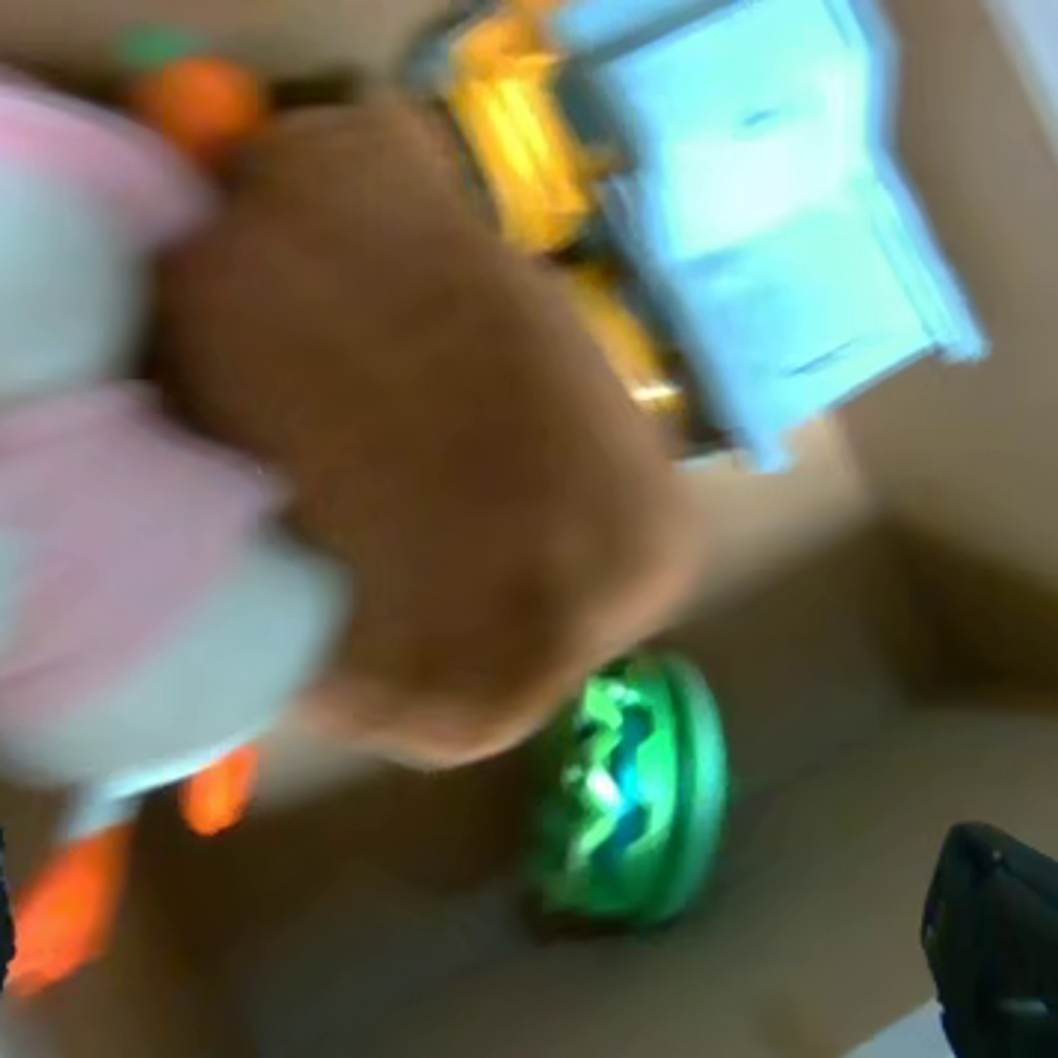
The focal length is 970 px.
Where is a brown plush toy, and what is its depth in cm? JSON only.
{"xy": [377, 351], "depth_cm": 13.3}
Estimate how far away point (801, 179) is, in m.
0.159
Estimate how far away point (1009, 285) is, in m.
0.159
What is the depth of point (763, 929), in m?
0.169
